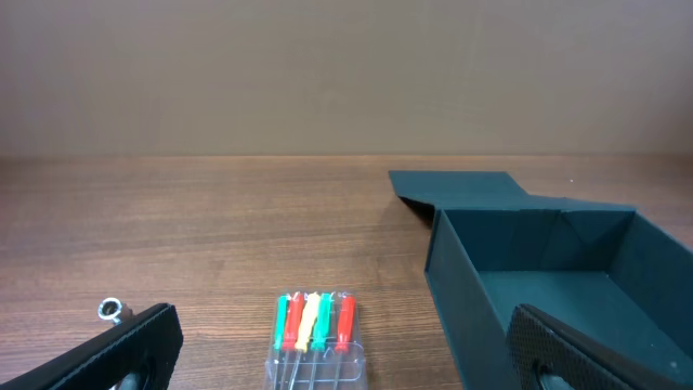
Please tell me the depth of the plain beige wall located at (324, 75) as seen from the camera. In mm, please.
551 mm, roughly.

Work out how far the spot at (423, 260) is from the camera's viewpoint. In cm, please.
It's roughly 38.2 cm from the lens.

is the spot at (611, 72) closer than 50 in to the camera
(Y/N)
Y

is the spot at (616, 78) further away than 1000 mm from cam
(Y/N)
N

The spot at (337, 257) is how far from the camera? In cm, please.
38.2 cm.

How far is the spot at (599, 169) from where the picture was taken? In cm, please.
It's roughly 60.8 cm from the lens.

